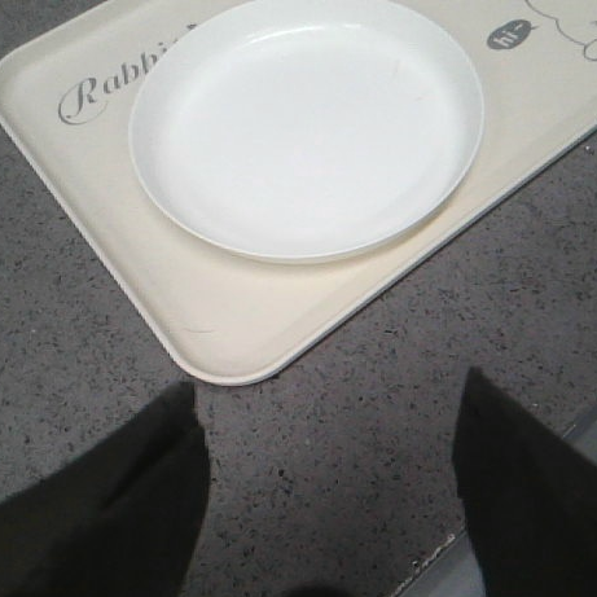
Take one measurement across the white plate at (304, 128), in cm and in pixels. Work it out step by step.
Actual size ≈ 18.1 cm
Edge pixels: (130, 130), (482, 130)
Size in the image = 482 − 130 = 352 px
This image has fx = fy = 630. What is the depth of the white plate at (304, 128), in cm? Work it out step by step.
Distance from the camera = focal length × actual size ÷ size in the image = 630 × 18.1 ÷ 352 = 32.4 cm
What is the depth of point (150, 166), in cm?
32.7
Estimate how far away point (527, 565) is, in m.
0.088
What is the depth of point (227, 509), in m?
0.254
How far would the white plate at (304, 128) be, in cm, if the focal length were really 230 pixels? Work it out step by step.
Distance from the camera = focal length × actual size ÷ size in the image = 230 × 18.1 ÷ 352 = 11.8 cm
